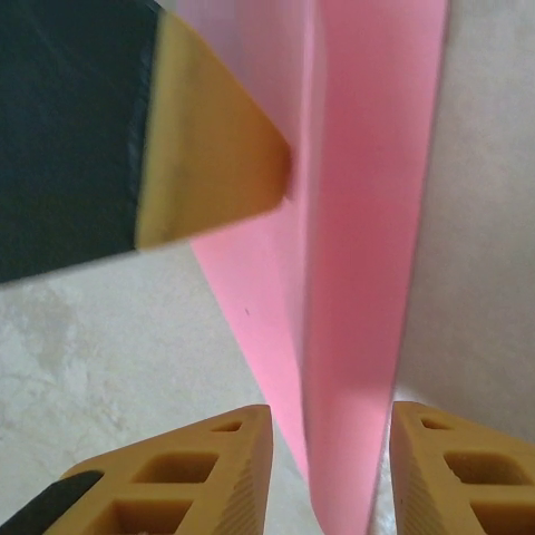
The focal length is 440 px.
[request] Report fingertip-to-paper at x=365, y=279 range.
A. 0.025 m
B. 0.037 m
[reply] B. 0.037 m
